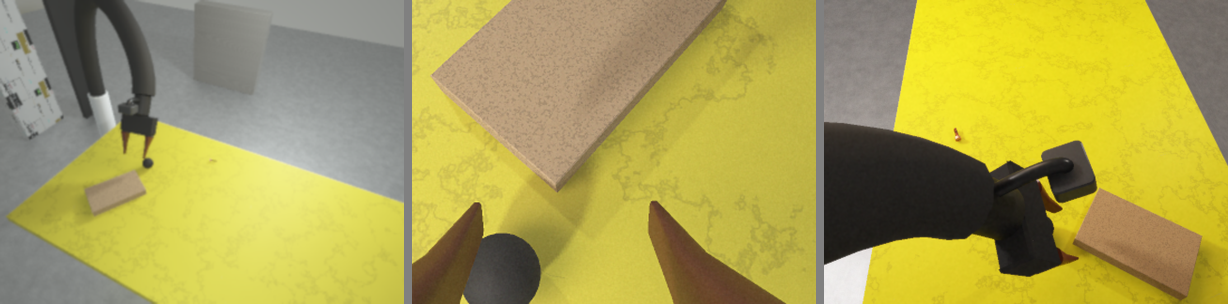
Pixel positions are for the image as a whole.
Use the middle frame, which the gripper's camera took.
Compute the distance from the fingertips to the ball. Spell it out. two inches
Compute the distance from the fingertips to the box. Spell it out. four inches
